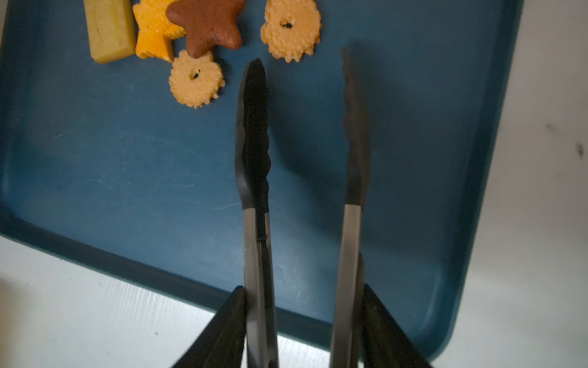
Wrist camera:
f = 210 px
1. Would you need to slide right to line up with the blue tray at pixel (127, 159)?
nope
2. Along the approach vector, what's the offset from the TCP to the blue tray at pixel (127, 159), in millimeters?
89 millimeters ahead.
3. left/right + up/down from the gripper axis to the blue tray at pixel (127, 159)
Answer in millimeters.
Go 137 millimeters to the left and 30 millimeters up.
